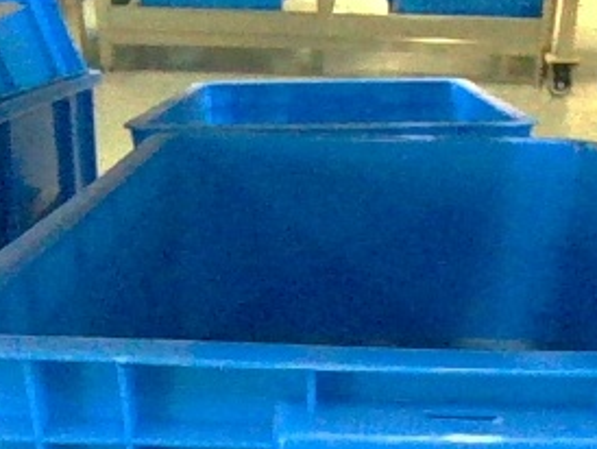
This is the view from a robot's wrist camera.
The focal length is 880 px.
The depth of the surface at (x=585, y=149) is 61.5cm.
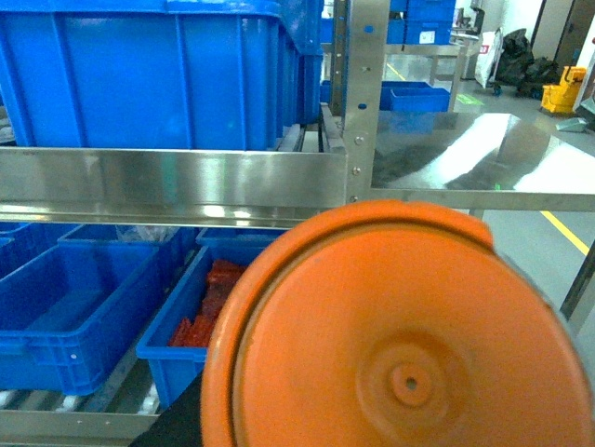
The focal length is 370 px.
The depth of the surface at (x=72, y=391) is 78.8cm.
